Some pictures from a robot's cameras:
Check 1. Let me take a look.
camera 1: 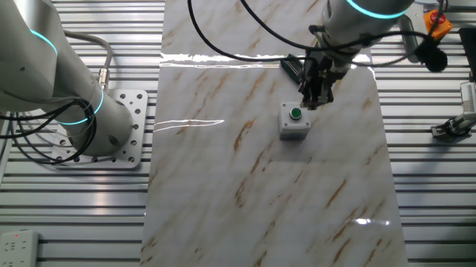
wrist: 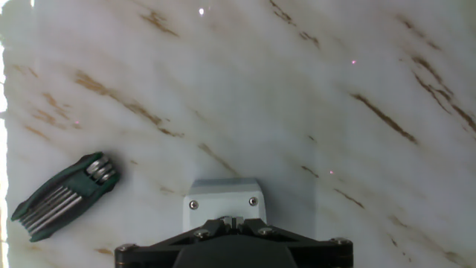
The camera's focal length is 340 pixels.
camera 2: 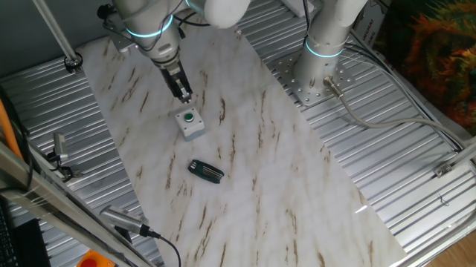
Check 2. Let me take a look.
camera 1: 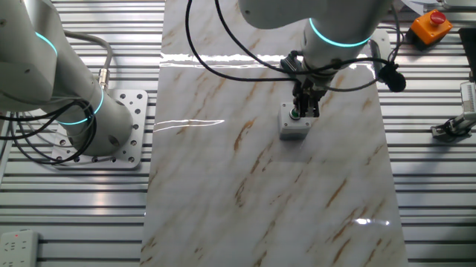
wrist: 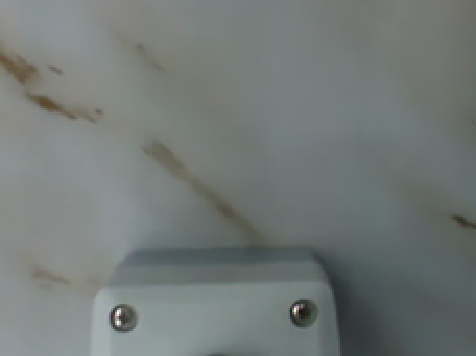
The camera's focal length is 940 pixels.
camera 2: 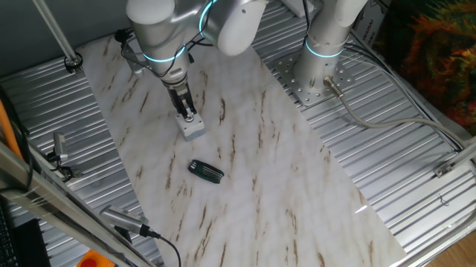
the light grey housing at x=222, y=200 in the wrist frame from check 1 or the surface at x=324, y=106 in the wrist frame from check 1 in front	The light grey housing at x=222, y=200 in the wrist frame from check 1
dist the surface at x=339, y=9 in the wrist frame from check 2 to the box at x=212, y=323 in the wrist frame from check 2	12.7 centimeters
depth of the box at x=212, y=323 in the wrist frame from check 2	26.0 centimeters
